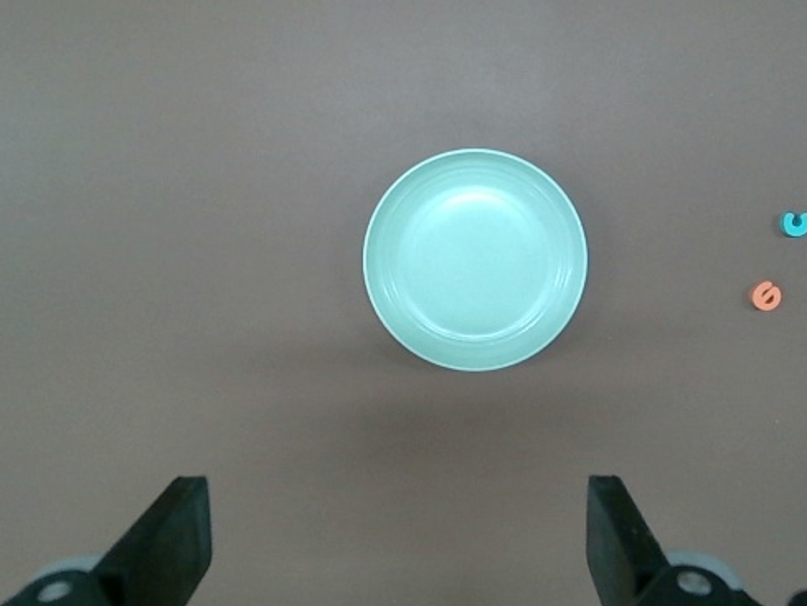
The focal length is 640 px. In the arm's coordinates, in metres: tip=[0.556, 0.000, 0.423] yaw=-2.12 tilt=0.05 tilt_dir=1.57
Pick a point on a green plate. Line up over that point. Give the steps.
Green plate: at (474, 250)
Spot straight below the gripper: (448, 265)
Offset right in the image ~ 0.024 m
Offset up in the image ~ 0.012 m
Image right, in the arm's axes = (cos(yaw), sin(yaw)) = (cos(-2.12), sin(-2.12)) = (-0.522, -0.853)
Image up, in the arm's axes = (-sin(yaw), cos(yaw)) = (0.853, -0.522)
Move = offset right * image right + offset up * image up = 0.024 * (-0.522, -0.853) + 0.012 * (0.853, -0.522) = (-0.002, -0.027) m
Target = tip + move = (0.556, 0.000) + (-0.002, -0.027) = (0.554, -0.027) m
Length of the move = sqrt((-0.002)**2 + (-0.027)**2) = 0.027 m
Lined up before moving (within 0.02 m)? 0.027 >= 0.02, so no
